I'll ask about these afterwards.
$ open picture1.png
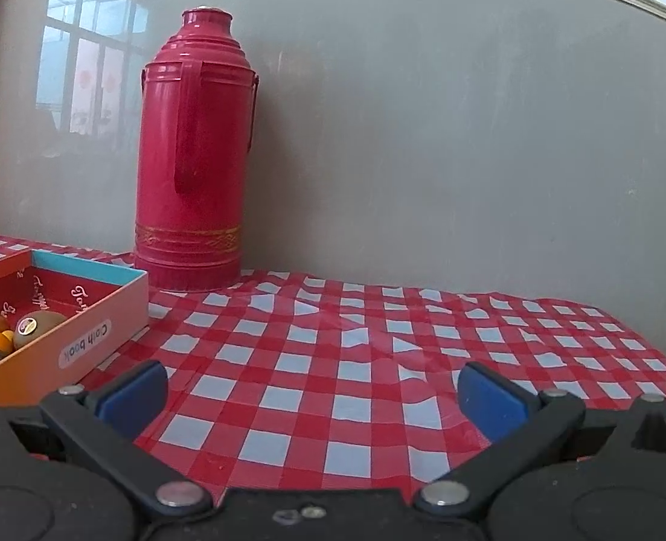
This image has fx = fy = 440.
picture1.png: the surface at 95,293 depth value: 44 cm
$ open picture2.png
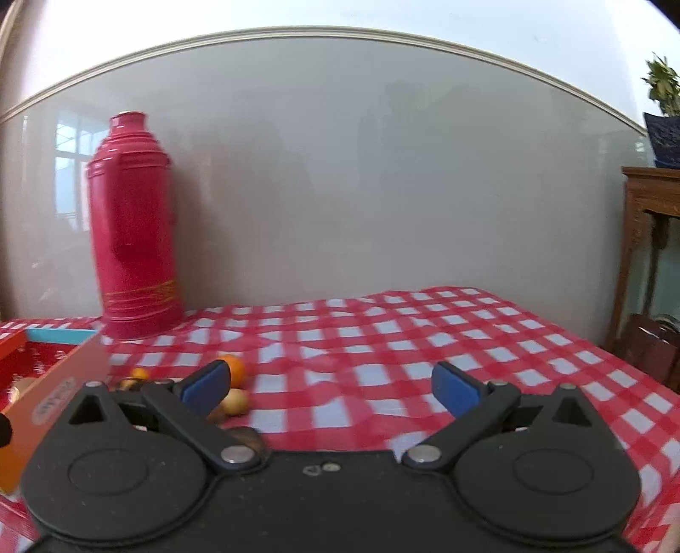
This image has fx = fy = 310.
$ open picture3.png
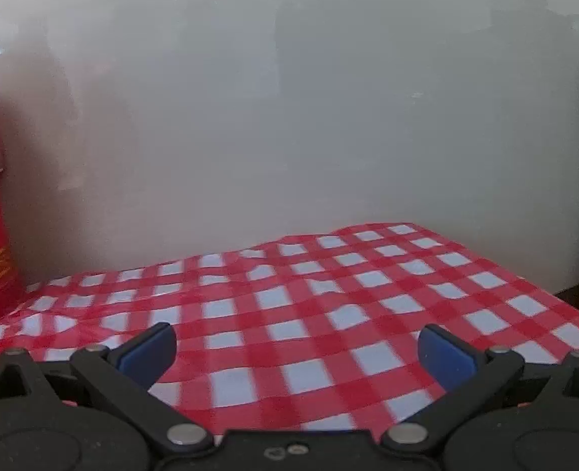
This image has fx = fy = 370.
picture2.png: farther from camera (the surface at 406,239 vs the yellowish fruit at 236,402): the surface at 406,239
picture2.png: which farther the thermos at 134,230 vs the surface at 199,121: the surface at 199,121
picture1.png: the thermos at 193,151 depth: 48 cm
